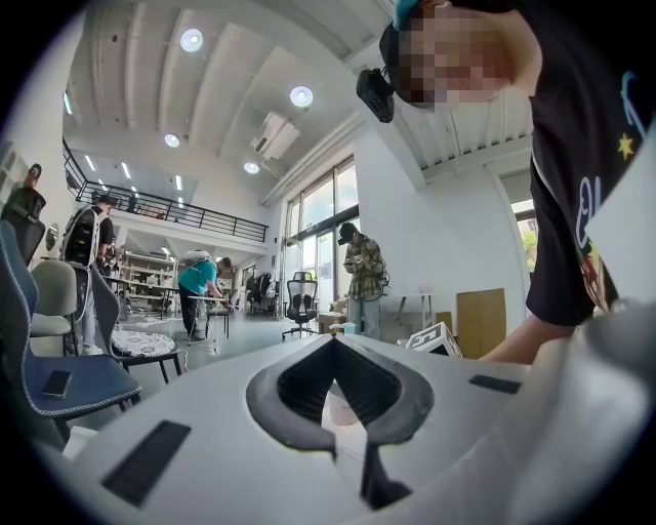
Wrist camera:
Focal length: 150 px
<question>Along the viewing direction, how far away is the spot at (456, 241) in m?</question>
<answer>1.70 m</answer>
<question>What's the range from the camera to the spot at (293, 260) in m?</question>
<answer>4.45 m</answer>
<question>Guess how far the spot at (464, 224) is from the lens. Use m.</question>
<answer>1.63 m</answer>
<question>please estimate depth for the spot at (267, 130)
Use m.</question>
<answer>3.38 m</answer>
<question>Check: the spot at (221, 232) nearer than 12 m to camera?</question>
<answer>yes</answer>
<question>Has the spot at (249, 212) got more than 2 m of space between it and the camera?</question>
<answer>yes</answer>
<question>Estimate the true distance between the spot at (267, 130) and the spot at (456, 241). Use m.</question>
<answer>5.06 m</answer>
<question>Tell me the distance from the viewpoint to the spot at (299, 254). Use m.</question>
<answer>4.58 m</answer>
